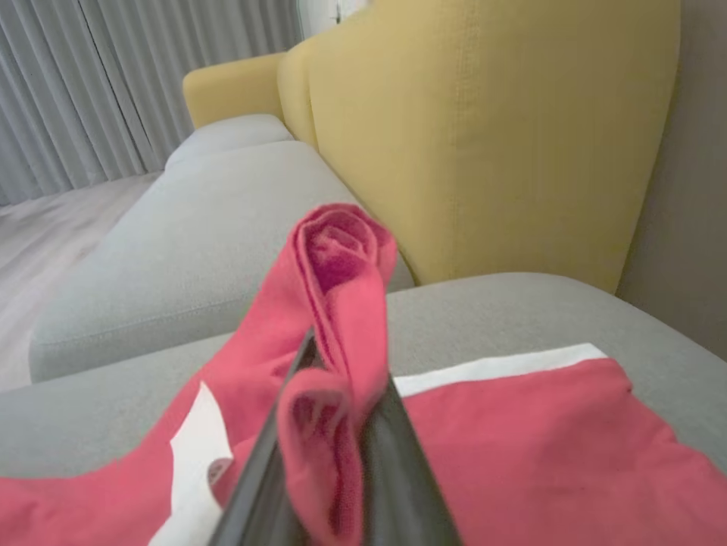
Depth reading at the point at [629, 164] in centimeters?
48.2 cm
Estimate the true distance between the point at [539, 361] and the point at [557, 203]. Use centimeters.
32.2 cm
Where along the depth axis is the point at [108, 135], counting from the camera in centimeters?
295.8 cm
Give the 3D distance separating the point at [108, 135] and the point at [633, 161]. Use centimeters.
359.6 cm
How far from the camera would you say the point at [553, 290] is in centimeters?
38.6 cm
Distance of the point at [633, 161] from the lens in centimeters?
48.1 cm
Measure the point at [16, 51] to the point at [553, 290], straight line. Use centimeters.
388.0 cm
